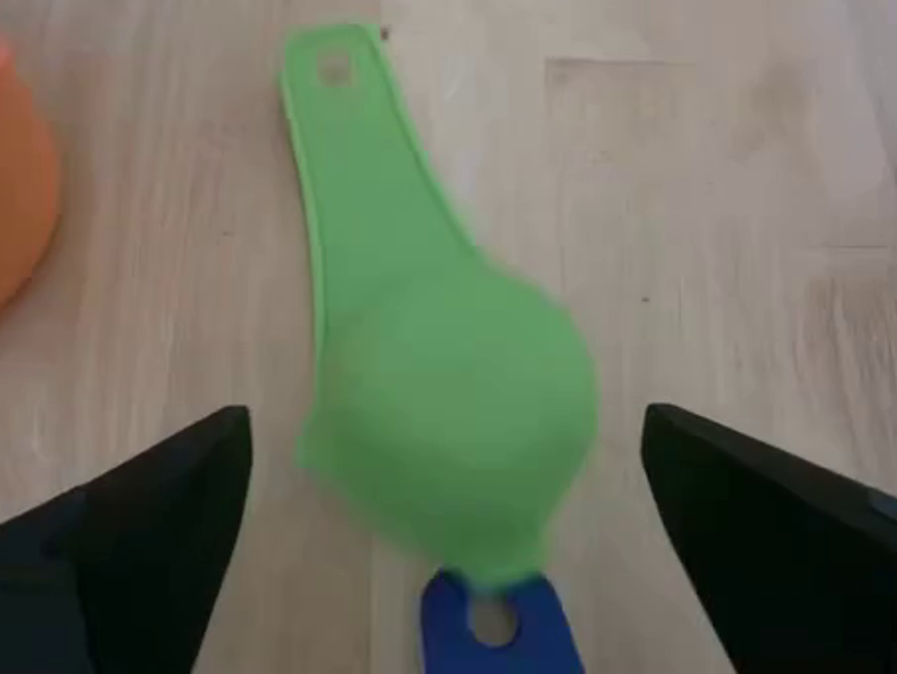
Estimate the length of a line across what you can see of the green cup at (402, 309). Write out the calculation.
Physical size: about 5.3 cm
Edges: (314, 314), (553, 301)
Size in pixels = sqrt((553 - 314)^2 + (314 - 301)^2) = 239 px
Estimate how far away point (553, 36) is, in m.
0.18
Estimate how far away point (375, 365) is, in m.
0.13
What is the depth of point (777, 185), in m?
0.17
